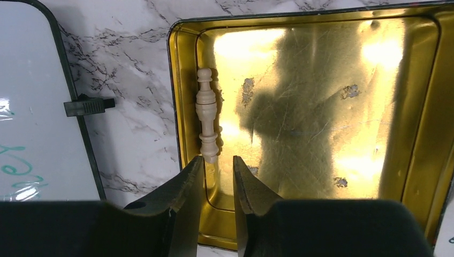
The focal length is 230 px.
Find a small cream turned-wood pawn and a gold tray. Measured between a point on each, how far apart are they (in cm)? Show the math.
Small cream turned-wood pawn: at (205, 105), depth ≈ 18.6 cm
Gold tray: at (333, 81), depth ≈ 17.3 cm
Difference in the image plane ≈ 9.8 cm
Depth difference = 18.6 - 17.3 = 1.3 cm
Straight-line distance = sqrt(difference in the image plane^2 + depth difference^2) = sqrt(9.8^2 + 1.3^2) = 9.9 cm
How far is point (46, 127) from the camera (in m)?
0.200
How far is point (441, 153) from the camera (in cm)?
13.9
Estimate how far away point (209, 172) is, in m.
0.222
